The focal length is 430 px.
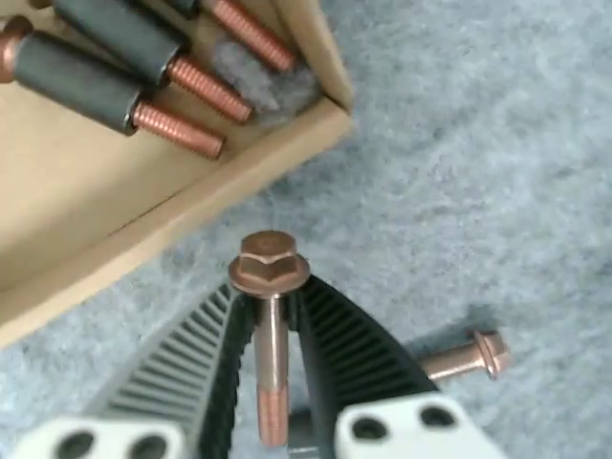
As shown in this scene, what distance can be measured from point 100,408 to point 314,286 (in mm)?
60

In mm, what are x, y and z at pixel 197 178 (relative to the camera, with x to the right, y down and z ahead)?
(-39, -20, 155)

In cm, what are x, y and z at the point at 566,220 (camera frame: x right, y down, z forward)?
(9.2, -0.5, 15.3)

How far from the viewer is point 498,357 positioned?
0.163m

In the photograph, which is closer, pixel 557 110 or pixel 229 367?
pixel 229 367

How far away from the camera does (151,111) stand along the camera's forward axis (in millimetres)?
134

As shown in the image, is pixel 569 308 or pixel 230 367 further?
pixel 569 308

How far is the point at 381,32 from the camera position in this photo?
0.134 m

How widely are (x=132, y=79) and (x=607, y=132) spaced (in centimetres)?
15.3

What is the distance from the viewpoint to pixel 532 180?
0.486 ft

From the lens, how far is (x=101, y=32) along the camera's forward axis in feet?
0.420

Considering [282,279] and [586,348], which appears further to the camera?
[586,348]

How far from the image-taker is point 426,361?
168 millimetres

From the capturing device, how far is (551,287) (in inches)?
6.35

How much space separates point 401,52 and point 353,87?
1.8cm

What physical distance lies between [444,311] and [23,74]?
16.2 cm

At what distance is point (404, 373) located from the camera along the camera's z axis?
0.087 m

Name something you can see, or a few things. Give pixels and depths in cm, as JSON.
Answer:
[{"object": "copper bolt", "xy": [269, 270], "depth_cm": 11.4}]
